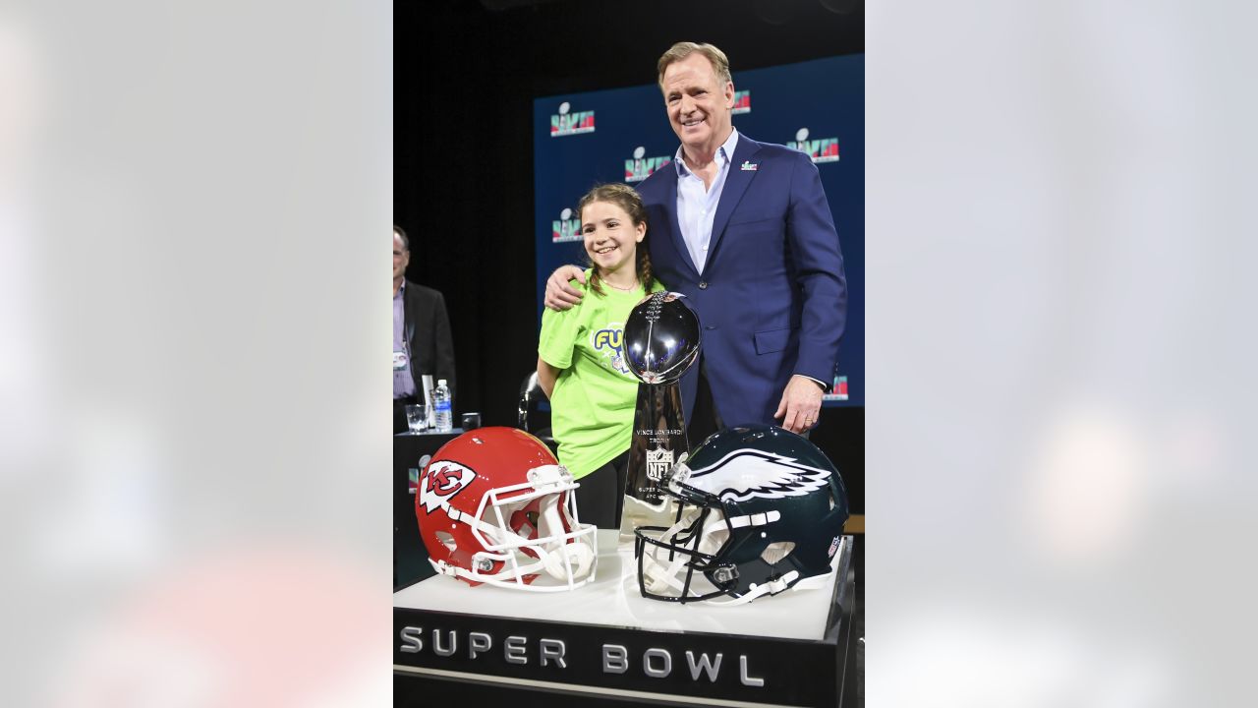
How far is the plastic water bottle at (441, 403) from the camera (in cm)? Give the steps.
Endpoints: (441, 379), (444, 432)
True size ≈ 19.2 cm
Size in the image = sqrt((444 - 441)^2 + (432 - 379)^2) = 53 px
Focal length ≈ 800 px
Depth = focal length * true size / size in the image = 800 * 19.2 / 53 = 289.8 cm
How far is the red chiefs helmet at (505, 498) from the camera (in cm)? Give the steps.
Endpoints: (417, 529), (597, 529)
True size ≈ 27.2 cm
Size in the image = 597 - 417 = 180 px
Depth = focal length * true size / size in the image = 800 * 27.2 / 180 = 120.9 cm
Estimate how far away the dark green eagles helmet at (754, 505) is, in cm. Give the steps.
Endpoints: (634, 531), (845, 531)
True size ≈ 30.1 cm
Size in the image = 845 - 634 = 211 px
Depth = focal length * true size / size in the image = 800 * 30.1 / 211 = 114.1 cm
